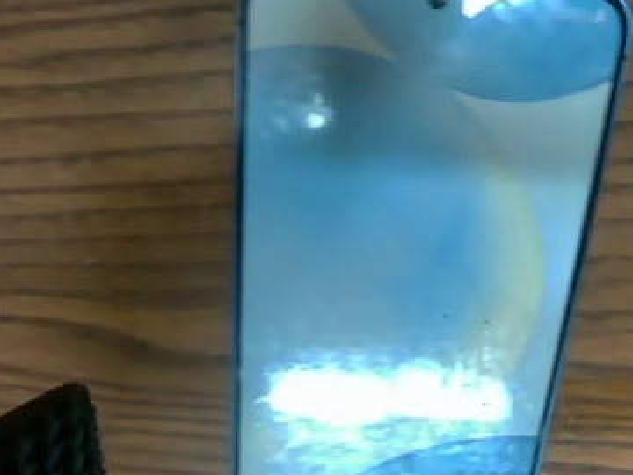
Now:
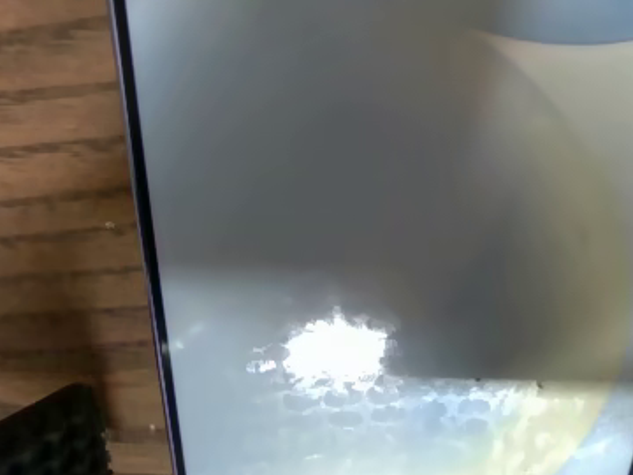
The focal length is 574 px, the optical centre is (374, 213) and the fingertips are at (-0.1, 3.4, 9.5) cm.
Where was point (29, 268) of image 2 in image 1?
[146, 230]
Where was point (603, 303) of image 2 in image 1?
[528, 271]
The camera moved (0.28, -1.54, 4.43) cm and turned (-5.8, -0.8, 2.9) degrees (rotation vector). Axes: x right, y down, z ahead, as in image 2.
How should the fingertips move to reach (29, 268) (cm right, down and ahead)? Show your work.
In image 1: (146, 230)
Lens distortion: small
Corrected for the turn = (146, 230) rotated by (5.8, 0.8, -2.9) degrees = (155, 183)
Disparity in x = 155 - 29 = 126 px
Pixels from centre = 155 - 374 = -219 px
Depth = (focal length · move right - pixels from centre · move ahead) / disparity = (574 · 0.28 - (-219) · 4.43) / 126 = (160.72 - (-970.17)) / 126 = 1130.89 / 126 = 9.0 cm
Right of the camera = (x - centre x) · depth / focal length = (29 - 374) · 9.0 / 574 = -5.4 cm
Down from the camera = (y - centre y) · depth / focal length = (268 - 213) · 9.0 / 574 = 0.9 cm
From the fingertips = (right, down, depth) - fingertips = (-5.4, 0.9, 9.0) - (-0.1, 3.4, 9.5) = (-5.3, -2.5, -0.5) cm
Between the fingers? no
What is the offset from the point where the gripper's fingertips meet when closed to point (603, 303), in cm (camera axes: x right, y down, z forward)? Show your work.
In image 1: (528, 271)
Lens distortion: small
Corrected for the turn = (528, 271) rotated by (5.8, 0.8, -2.9) degrees = (537, 205)
Disparity in y = 205 - 303 = -98 px
Pixels from centre = 205 - 213 = -8 px
Depth = (focal length · move down - pixels from centre · move ahead) / disparity = (574 · (-1.54) - (-8) · 4.43) / (-98) = (-883.96 - (-35.44)) / (-98) = -848.52 / (-98) = 8.7 cm
Right of the camera = (x - centre x) · depth / focal length = (603 - 374) · 8.7 / 574 = 3.5 cm
Down from the camera = (y - centre y) · depth / focal length = (303 - 213) · 8.7 / 574 = 1.4 cm
From the fingertips = (right, down, depth) - fingertips = (3.5, 1.4, 8.7) - (-0.1, 3.4, 9.5) = (3.6, -2.0, -0.8) cm
Between the fingers? no
